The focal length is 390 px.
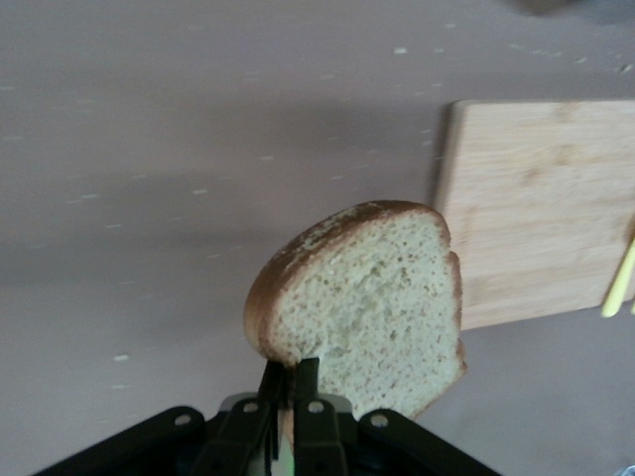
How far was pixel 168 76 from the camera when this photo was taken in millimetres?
245

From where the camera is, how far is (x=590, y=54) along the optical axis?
308 millimetres

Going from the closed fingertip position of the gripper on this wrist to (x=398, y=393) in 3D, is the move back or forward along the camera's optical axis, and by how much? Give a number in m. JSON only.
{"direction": "forward", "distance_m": 0.023}

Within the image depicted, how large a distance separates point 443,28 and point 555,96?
0.123 metres

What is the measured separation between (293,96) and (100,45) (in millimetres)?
121

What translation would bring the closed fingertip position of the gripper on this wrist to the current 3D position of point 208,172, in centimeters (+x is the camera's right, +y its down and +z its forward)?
(-7.0, -10.9, 11.6)

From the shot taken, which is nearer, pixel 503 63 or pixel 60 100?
pixel 60 100

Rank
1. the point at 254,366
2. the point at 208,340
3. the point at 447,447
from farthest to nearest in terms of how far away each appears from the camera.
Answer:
the point at 254,366 → the point at 208,340 → the point at 447,447

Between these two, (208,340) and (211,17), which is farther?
(208,340)

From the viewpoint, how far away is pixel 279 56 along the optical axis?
25.5 centimetres

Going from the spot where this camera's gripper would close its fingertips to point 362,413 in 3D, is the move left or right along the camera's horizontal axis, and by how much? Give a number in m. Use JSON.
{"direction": "right", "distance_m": 0.031}

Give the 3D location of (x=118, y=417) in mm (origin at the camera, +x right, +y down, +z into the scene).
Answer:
(-197, 175, 373)

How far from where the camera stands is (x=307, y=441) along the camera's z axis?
97 millimetres

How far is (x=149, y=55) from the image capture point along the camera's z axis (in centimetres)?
23.7

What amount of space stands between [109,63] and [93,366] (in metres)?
0.254

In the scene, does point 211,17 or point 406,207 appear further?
point 211,17

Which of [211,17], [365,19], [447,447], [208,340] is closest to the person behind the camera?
[447,447]

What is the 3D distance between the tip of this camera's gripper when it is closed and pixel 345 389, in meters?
0.024

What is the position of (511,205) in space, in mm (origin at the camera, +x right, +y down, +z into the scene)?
(174, -31, 346)

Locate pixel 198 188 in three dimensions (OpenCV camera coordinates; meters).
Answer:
(-0.090, -0.038, 0.284)

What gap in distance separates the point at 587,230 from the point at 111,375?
0.482 m

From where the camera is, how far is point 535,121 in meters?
0.311

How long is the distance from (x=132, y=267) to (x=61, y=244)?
5.1 centimetres

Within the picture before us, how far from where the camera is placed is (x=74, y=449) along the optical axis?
14.92 inches

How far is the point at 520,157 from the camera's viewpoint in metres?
0.323

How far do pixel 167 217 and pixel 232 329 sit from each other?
12.4cm

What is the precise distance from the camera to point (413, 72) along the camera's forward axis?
0.281m
